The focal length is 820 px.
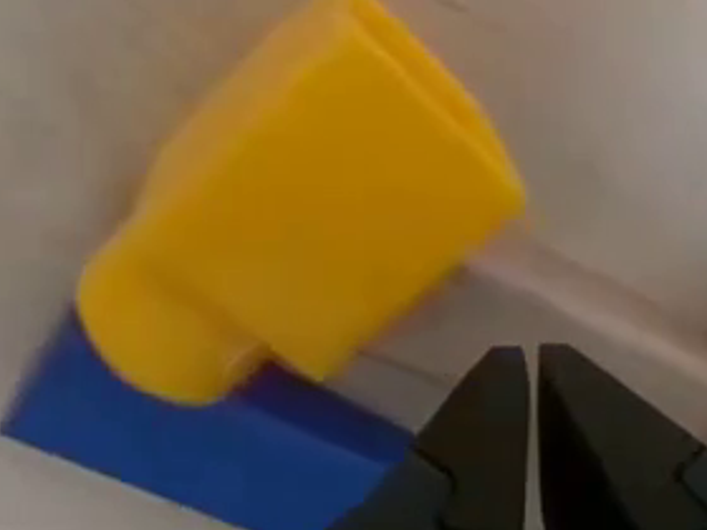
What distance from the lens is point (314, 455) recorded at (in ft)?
0.460

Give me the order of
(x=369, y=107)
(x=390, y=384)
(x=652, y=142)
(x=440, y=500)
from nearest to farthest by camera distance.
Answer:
(x=440, y=500), (x=369, y=107), (x=652, y=142), (x=390, y=384)

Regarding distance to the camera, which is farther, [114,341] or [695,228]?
[695,228]

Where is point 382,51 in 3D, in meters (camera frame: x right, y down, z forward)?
(0.003, -0.024, 0.090)

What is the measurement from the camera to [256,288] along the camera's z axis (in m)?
0.102

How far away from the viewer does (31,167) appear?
12.4 cm

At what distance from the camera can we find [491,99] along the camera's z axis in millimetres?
122

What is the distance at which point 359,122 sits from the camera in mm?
92

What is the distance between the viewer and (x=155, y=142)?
123 millimetres

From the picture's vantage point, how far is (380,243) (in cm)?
10.0

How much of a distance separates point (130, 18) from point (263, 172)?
36 mm

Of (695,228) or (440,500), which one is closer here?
(440,500)

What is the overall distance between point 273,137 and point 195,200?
0.039 ft

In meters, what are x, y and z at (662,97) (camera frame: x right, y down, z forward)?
(0.049, -0.026, 0.123)

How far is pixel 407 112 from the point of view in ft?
0.302

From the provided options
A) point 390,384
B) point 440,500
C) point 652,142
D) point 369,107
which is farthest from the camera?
point 390,384

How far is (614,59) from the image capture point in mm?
120

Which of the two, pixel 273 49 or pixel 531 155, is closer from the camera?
pixel 273 49

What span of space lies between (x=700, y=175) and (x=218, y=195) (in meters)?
0.081

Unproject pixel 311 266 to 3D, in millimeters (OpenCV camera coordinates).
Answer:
(-5, 0, 101)

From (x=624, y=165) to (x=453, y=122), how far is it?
4.7 centimetres

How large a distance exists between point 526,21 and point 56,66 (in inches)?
2.61

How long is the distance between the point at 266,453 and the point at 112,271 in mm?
47
